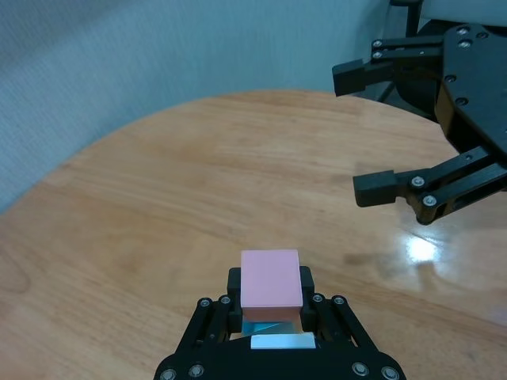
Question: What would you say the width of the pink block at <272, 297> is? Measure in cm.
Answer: 2.8 cm

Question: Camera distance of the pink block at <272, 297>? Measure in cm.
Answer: 14.4 cm

